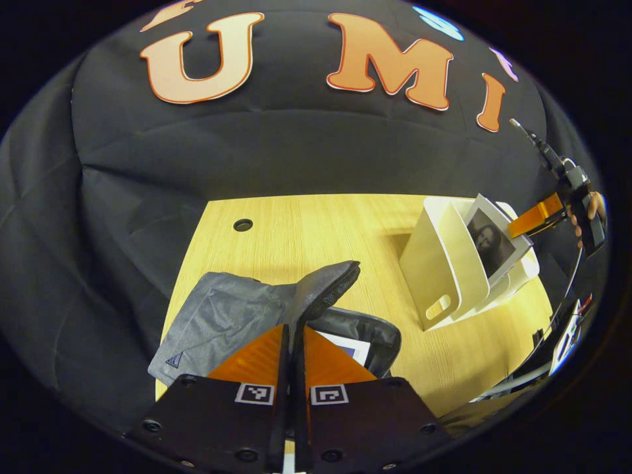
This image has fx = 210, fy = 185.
The surface at 118,306 and the surface at 461,239: distance?
117.9 cm.

The surface at 411,378 and the surface at 265,365: distance?
39.3 cm.

The surface at 430,335 and the surface at 445,231: distance?
26.8 cm.

Work out how much farther the surface at 118,306 lies from the camera than the surface at 430,335 does.
17.0 cm.

Are the camera and the surface at 265,365 more than 4 cm apart?
Yes.

